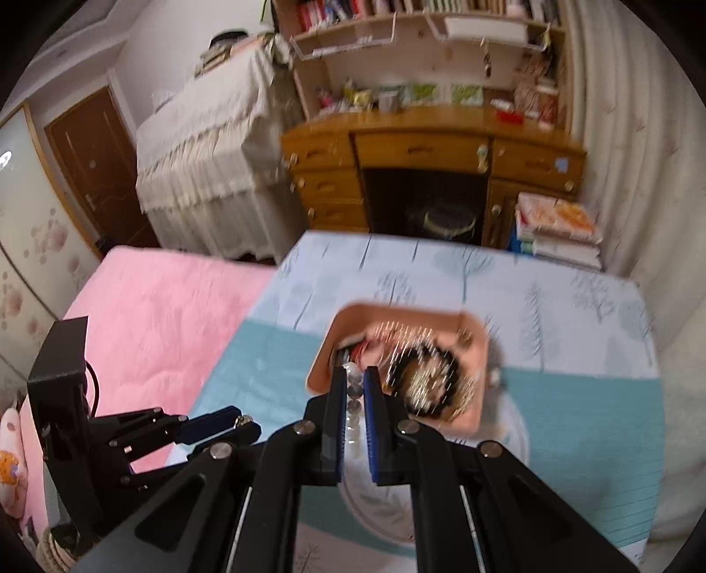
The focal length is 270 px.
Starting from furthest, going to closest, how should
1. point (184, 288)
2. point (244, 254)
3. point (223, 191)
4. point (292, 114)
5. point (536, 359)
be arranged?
point (244, 254) → point (223, 191) → point (292, 114) → point (184, 288) → point (536, 359)

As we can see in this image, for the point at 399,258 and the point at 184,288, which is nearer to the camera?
the point at 399,258

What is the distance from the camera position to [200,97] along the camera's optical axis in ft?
3.14

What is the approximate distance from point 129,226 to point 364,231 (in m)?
2.81

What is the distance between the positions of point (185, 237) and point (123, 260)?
2.084 ft

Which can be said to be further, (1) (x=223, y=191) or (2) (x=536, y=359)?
(1) (x=223, y=191)

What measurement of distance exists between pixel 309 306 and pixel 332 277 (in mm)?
62

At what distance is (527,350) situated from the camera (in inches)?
11.08

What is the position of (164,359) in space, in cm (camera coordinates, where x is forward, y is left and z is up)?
(56.2, 49.0, -14.4)

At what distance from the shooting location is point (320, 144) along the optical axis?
36.70 inches

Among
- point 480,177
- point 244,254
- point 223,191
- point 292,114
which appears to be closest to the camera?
point 480,177

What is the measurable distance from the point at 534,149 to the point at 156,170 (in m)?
2.11

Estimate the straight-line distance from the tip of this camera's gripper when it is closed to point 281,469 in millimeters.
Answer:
73

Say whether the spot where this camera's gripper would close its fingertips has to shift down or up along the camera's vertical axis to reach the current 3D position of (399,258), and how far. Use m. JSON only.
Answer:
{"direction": "up", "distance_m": 0.109}

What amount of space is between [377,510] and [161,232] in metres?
2.39

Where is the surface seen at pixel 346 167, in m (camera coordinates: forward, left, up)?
(0.979, 0.030, 0.542)

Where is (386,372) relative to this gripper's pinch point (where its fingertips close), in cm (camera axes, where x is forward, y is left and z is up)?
(16.2, -3.5, -4.0)

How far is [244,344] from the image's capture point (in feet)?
1.25

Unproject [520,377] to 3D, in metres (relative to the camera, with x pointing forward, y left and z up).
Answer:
(0.263, -0.195, -0.087)

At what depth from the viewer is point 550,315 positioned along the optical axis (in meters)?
0.30

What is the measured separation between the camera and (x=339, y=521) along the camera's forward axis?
20.7cm

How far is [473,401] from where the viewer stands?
0.795 feet

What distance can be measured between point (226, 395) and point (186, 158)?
145.8 cm

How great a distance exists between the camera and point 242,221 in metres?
1.33

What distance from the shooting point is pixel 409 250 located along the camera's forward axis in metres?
0.43

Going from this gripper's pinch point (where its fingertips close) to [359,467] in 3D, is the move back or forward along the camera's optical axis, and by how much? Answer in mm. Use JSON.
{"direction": "forward", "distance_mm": 113}

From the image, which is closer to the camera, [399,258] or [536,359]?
[536,359]
